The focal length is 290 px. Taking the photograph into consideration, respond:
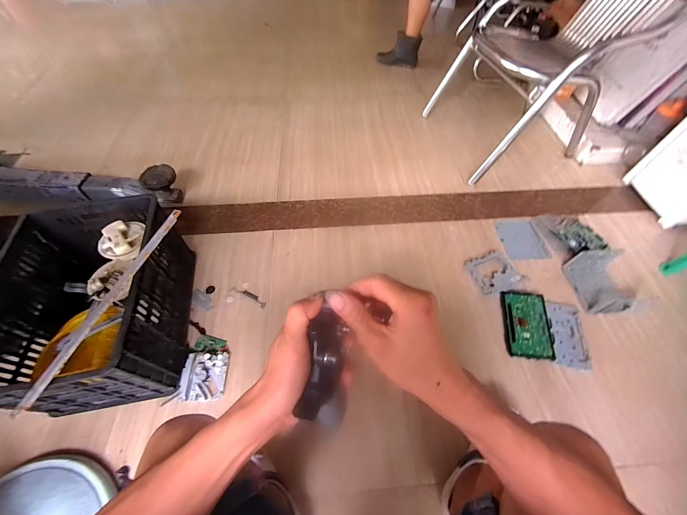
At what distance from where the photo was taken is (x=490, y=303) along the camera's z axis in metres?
0.906

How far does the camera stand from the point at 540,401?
772 millimetres

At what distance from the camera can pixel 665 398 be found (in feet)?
2.549

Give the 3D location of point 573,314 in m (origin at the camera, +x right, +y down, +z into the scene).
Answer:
(0.697, 0.174, 0.886)

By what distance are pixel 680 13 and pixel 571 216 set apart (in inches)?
23.47

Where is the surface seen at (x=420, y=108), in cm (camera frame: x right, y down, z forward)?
(39.4, -76.7, 150.4)

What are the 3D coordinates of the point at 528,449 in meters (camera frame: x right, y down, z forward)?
(0.149, 0.155, 0.235)

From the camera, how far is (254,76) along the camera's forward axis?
6.156ft

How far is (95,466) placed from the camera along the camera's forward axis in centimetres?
68.2

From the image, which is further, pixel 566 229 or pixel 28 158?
pixel 28 158

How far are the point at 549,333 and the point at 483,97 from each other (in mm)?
1251

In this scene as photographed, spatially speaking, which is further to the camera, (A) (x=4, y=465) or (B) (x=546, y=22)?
(B) (x=546, y=22)

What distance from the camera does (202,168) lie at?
4.178 ft

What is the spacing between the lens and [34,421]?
0.704 metres

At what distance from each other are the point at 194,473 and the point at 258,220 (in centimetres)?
93.5

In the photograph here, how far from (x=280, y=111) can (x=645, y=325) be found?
1.696 metres

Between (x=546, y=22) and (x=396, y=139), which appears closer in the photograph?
(x=396, y=139)

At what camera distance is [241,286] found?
0.955 meters

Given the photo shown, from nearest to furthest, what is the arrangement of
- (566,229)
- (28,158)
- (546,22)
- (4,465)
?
(4,465), (566,229), (28,158), (546,22)

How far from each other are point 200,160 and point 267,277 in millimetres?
713

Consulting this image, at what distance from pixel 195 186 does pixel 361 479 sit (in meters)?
1.156

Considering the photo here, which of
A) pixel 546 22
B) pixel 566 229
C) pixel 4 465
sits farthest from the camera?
pixel 546 22

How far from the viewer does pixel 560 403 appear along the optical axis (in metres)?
0.769
